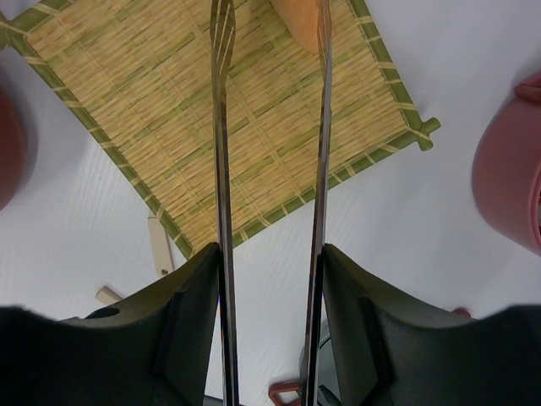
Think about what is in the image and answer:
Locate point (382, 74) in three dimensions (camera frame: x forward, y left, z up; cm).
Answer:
(23.5, -7.8, 9.4)

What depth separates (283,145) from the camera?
255 mm

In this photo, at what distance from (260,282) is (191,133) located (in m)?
0.14

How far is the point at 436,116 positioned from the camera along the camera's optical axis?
25.8 centimetres

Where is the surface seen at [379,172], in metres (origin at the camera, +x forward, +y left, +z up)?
(0.272, -0.087, 0.028)

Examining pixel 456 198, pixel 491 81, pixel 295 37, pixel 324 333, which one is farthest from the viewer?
pixel 324 333

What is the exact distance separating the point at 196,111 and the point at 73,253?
16.6cm

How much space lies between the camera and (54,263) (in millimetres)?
287

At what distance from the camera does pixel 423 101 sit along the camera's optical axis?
254 mm

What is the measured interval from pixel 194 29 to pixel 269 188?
0.409 feet

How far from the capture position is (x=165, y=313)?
0.07 meters

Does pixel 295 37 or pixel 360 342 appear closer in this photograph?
pixel 360 342

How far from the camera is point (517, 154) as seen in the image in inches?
9.03

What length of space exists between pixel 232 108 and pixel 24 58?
0.14m

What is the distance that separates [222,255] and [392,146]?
0.533 ft

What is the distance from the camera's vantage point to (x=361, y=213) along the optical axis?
28.3 cm

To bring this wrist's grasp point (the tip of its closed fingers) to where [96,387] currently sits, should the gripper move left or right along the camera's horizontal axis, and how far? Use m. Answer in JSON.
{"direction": "left", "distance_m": 0.026}

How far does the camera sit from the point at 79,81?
228mm

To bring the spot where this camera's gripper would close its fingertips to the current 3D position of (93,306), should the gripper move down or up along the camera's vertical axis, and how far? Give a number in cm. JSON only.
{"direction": "down", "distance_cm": 7.3}

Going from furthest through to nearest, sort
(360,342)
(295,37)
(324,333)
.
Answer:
(324,333) > (295,37) > (360,342)

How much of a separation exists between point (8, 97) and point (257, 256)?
22.1 cm

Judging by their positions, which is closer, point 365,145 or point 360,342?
point 360,342

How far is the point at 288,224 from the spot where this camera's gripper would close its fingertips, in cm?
13.5

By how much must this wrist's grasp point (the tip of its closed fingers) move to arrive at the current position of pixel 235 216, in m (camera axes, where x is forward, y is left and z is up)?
(0.118, 0.029, 0.012)

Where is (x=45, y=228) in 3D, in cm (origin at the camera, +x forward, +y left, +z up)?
(27.5, 19.2, -1.9)

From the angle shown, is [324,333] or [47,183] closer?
[47,183]

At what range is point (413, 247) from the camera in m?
0.30
